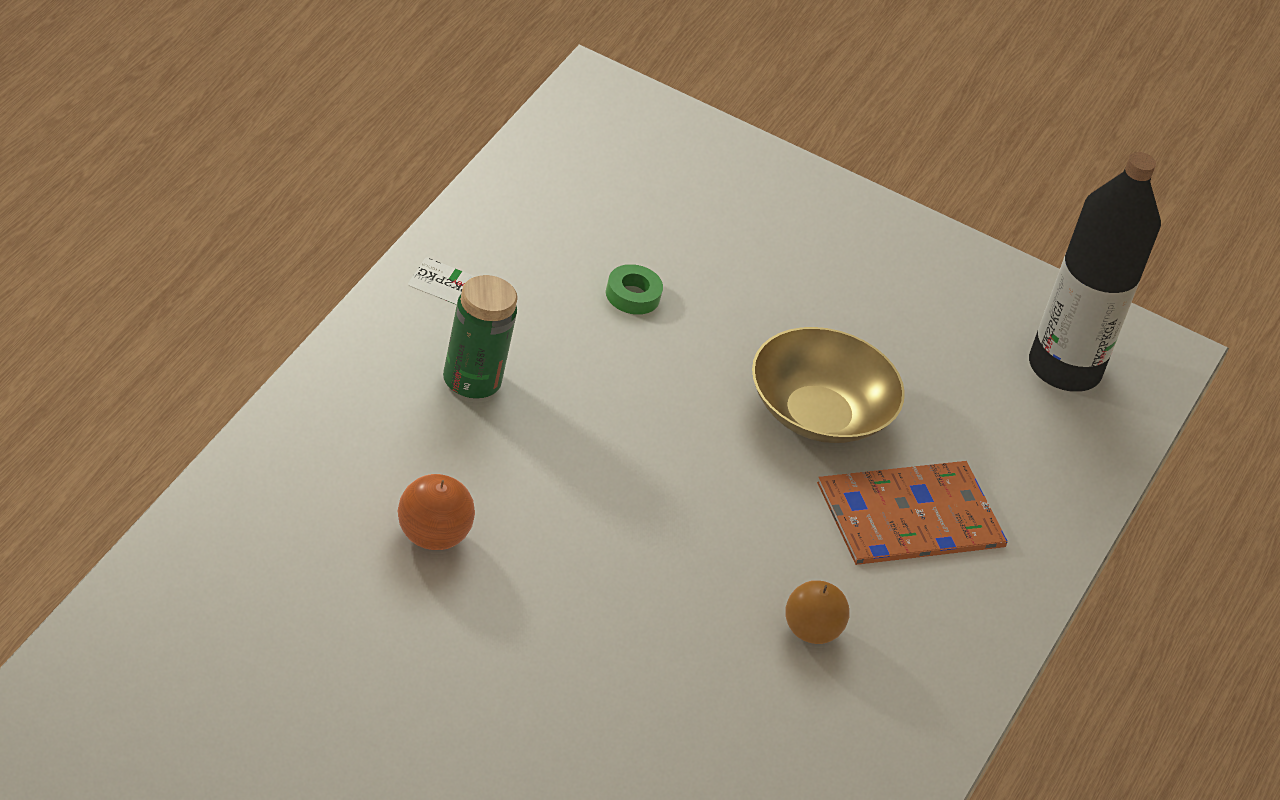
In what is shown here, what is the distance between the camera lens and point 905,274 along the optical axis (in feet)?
12.980

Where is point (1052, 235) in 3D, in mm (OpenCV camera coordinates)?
(666, -266, 5469)

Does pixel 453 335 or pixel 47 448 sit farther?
pixel 47 448

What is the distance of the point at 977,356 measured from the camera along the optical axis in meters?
3.877

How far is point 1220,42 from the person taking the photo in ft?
19.464

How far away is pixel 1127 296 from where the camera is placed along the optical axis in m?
3.774

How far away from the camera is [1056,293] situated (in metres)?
3.806

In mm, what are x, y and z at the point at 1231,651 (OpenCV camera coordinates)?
(851, 362, 4874)

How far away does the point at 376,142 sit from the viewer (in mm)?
5327

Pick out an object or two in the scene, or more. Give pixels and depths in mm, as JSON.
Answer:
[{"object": "jar", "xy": [480, 337], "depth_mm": 3606}, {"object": "bowl", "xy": [827, 384], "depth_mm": 3790}]

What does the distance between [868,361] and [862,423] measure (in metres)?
0.078

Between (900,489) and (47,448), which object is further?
(47,448)

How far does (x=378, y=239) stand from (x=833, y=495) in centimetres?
166.1

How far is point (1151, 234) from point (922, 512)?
39.9cm

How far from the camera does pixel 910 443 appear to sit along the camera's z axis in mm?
3753

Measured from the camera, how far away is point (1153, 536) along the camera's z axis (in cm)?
501.4

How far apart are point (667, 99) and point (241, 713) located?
1126 mm

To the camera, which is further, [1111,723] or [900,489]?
[1111,723]
